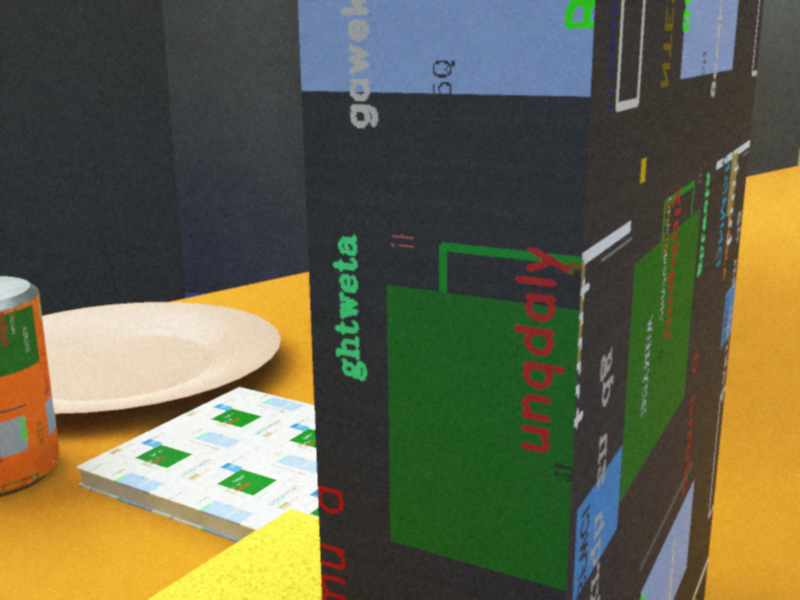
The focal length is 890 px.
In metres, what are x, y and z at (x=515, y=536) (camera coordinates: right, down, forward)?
(0.024, 0.049, 0.184)

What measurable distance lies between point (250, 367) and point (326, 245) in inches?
18.10

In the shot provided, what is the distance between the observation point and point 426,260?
0.582ft

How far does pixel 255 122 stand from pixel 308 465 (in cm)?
268.5

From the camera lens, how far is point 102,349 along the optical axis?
2.338ft

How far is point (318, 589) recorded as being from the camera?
33.5 centimetres

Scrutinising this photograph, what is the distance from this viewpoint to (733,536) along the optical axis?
1.455ft

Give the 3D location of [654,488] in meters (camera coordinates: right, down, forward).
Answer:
(0.073, 0.054, 0.254)

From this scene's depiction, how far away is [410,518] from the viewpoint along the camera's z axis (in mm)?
196

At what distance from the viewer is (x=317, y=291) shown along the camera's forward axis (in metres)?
0.19

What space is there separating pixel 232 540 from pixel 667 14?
1.115 ft

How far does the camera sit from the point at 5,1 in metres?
1.86

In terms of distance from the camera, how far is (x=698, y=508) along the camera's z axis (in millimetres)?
340

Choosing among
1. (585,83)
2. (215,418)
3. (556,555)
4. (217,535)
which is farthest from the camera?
(215,418)

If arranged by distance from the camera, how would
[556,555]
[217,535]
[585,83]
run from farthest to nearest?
[217,535] → [556,555] → [585,83]

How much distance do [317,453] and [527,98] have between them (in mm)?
94

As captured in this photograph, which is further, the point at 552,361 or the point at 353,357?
the point at 353,357

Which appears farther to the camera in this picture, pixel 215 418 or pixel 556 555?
pixel 215 418

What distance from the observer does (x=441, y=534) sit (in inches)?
7.59

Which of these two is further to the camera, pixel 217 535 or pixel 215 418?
pixel 215 418

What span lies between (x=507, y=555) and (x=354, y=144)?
9.1 cm

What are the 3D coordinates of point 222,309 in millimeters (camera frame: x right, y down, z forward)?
(-154, 8, 772)

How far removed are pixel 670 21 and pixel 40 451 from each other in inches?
16.77
